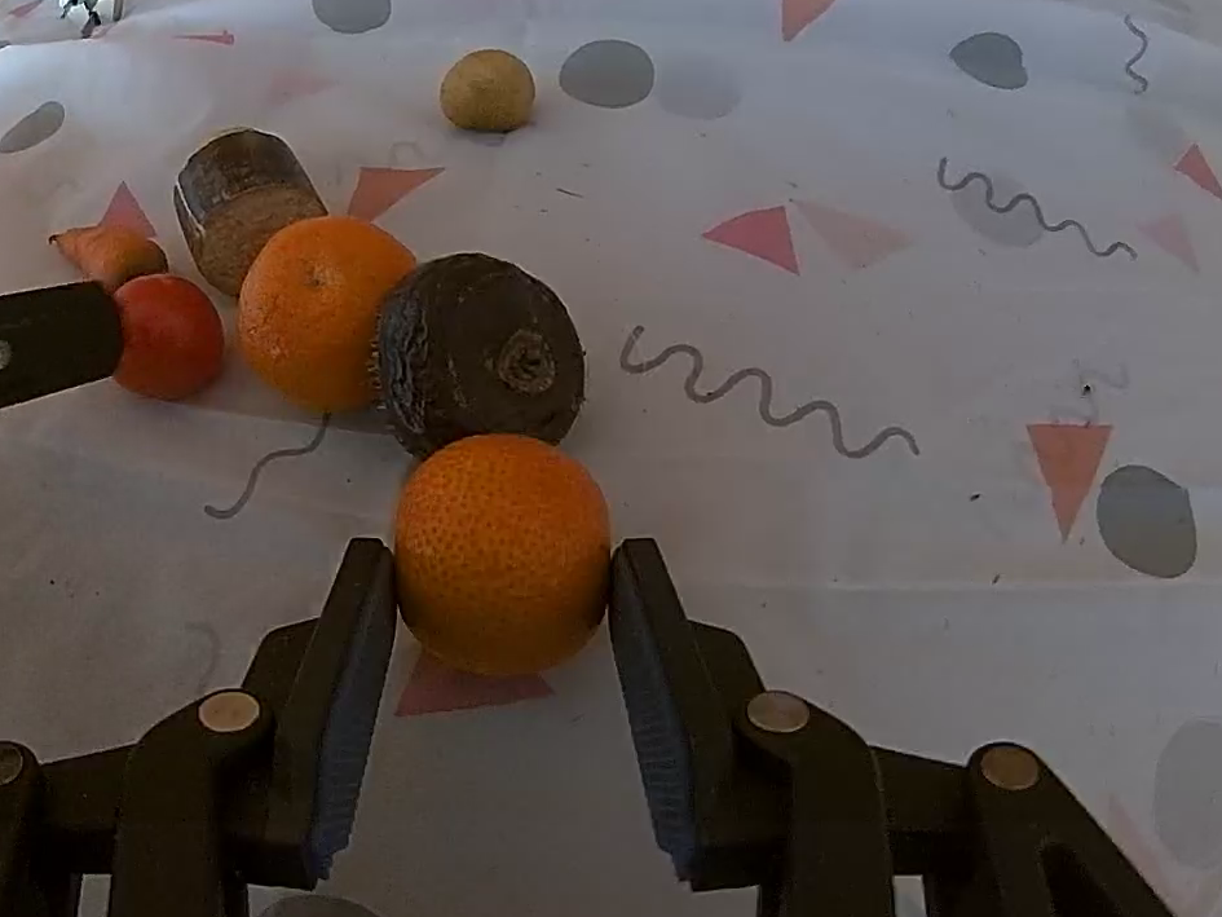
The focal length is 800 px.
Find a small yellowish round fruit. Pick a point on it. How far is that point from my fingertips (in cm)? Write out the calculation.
Where the fingertips would meet: pixel (503, 565), depth ~ 12.9 cm
Small yellowish round fruit: pixel (485, 96), depth ~ 22.1 cm
Forward = object depth - fingertip depth = 22.1 - 12.9 = 9.2 cm
Right of the fingertips ~ -0.4 cm
Down from the fingertips ~ -10.8 cm
Total distance = sqrt(forward**2 + right**2 + down**2) = sqrt(9.2**2 + (-0.4)**2 + (-10.8)**2) = 14.2 cm
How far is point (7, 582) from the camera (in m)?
0.14
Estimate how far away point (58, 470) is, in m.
0.16
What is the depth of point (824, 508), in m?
0.14
